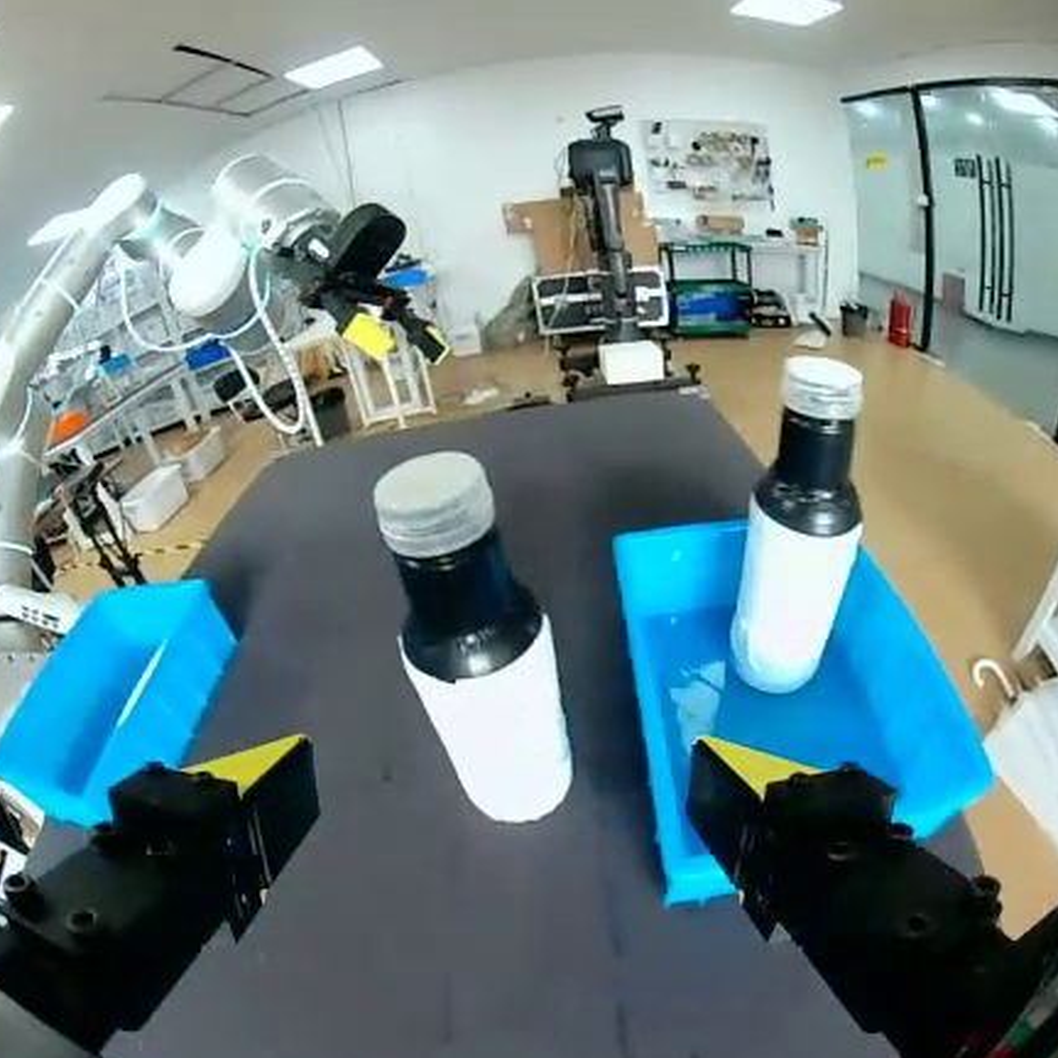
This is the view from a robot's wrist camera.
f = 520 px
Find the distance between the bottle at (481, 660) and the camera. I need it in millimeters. approx. 192 mm
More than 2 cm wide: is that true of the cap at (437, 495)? yes
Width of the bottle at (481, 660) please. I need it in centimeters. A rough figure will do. approx. 6 cm
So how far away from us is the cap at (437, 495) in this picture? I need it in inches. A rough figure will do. approx. 7 in
